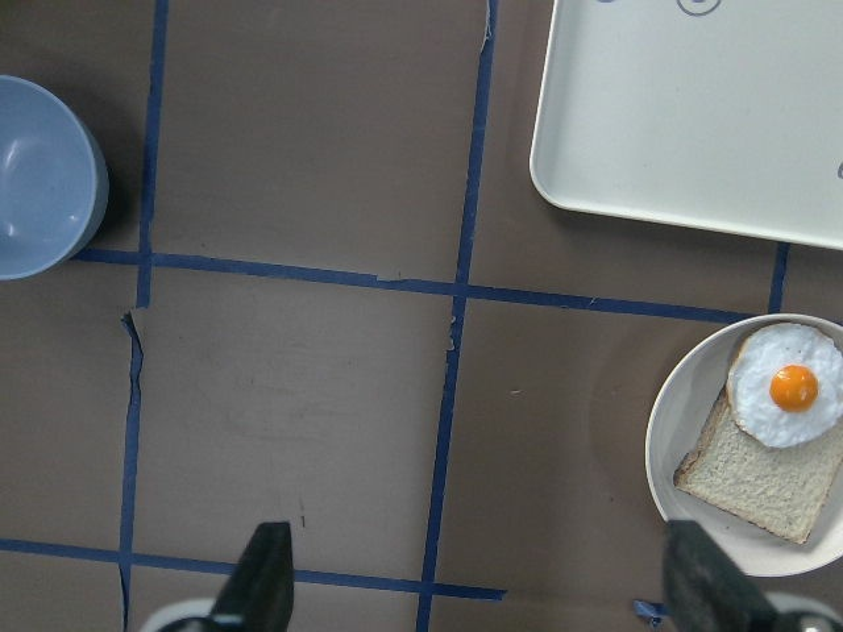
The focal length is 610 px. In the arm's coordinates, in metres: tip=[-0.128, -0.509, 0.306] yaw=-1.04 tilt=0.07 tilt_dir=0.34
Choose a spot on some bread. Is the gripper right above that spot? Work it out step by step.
Bread: pixel (773, 487)
Going straight down, the gripper lands at: (439, 376)
Gap right in the image ≈ 0.250 m
Gap up in the image ≈ -0.088 m
Image right, in the arm's axes = (cos(yaw), sin(yaw)) = (cos(-1.04), sin(-1.04)) = (0.506, -0.862)
Image up, in the arm's axes = (-sin(yaw), cos(yaw)) = (0.862, 0.506)
Move = gap right × image right + gap up × image up = 0.250 × (0.506, -0.862) + (-0.088) × (0.862, 0.506) = (0.051, -0.260) m
New position = tip + move = (-0.128, -0.509) + (0.051, -0.260) = (-0.077, -0.769) m
Distance to move = √(0.051² + (-0.260)²) = 0.265 m
Lined up (within 0.02 m)? 0.265 ≥ 0.02, so no
